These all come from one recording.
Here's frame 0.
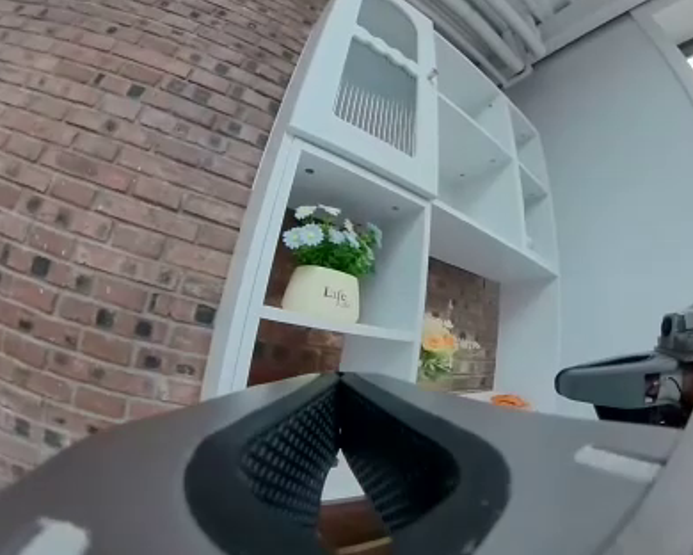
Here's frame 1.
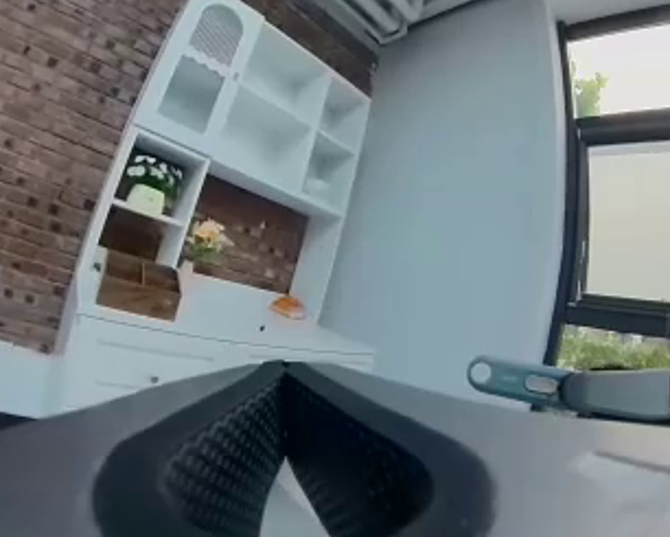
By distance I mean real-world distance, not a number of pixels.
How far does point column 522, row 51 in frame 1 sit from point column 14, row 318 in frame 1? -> 262.0 centimeters.
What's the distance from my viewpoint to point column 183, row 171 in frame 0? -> 53.9 centimeters.
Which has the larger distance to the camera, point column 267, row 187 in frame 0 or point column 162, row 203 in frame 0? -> Point column 162, row 203 in frame 0.
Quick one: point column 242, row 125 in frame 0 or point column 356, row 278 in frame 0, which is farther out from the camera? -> Point column 242, row 125 in frame 0.
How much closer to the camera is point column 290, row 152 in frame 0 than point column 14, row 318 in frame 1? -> 55.6 centimeters.
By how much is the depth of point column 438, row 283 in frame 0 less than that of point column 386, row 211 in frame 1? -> 89.6 centimeters.
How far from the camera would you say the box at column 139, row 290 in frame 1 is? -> 68.5 centimeters.
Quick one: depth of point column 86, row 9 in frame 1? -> 83.0 centimeters.
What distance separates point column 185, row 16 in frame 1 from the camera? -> 86.7 centimeters.
